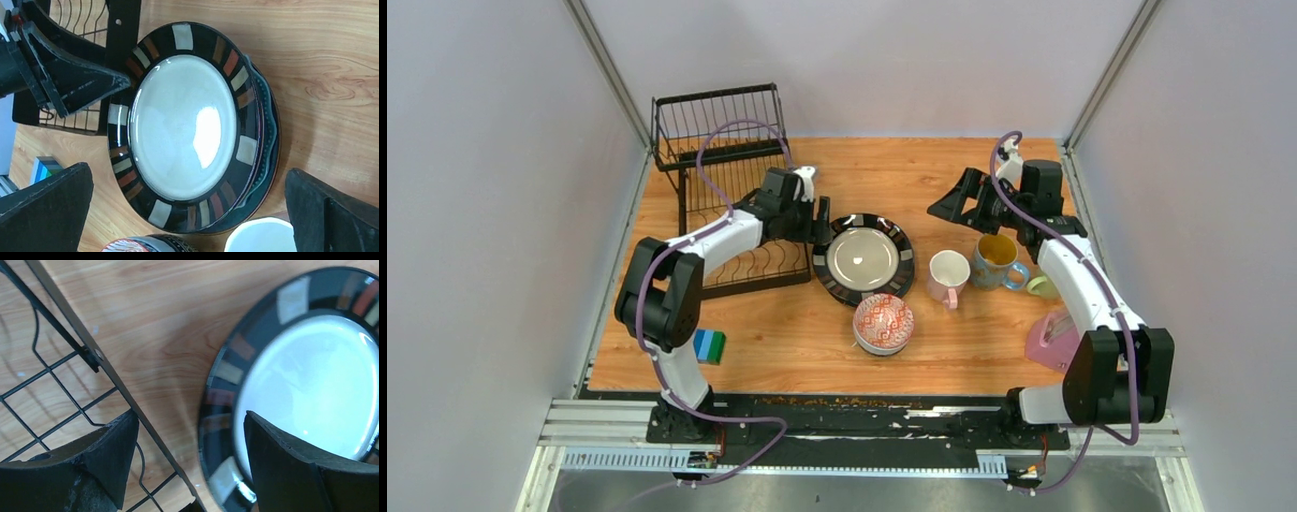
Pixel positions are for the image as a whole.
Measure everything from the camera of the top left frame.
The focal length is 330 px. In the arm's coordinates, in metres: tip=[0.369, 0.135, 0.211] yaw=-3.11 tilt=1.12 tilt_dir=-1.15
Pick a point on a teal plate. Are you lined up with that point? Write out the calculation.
Teal plate: at (268, 135)
Where the gripper would land, going straight down: (327, 168)
Offset right in the image ≈ -0.036 m
Offset up in the image ≈ 0.030 m
Image right, in the arm's axes = (cos(yaw), sin(yaw)) = (cos(-3.11), sin(-3.11)) = (-1.000, -0.032)
Image up, in the arm's axes = (-sin(yaw), cos(yaw)) = (0.032, -1.000)
Move = offset right · image right + offset up · image up = -0.036 · (-1.000, -0.032) + 0.030 · (0.032, -1.000) = (0.037, -0.029) m
Target = tip + move = (0.369, 0.135) + (0.037, -0.029) = (0.406, 0.106) m
Distance to move = √(0.037² + (-0.029)²) = 0.047 m
Lined up (within 0.02 m)? 0.047 ≥ 0.02, so no
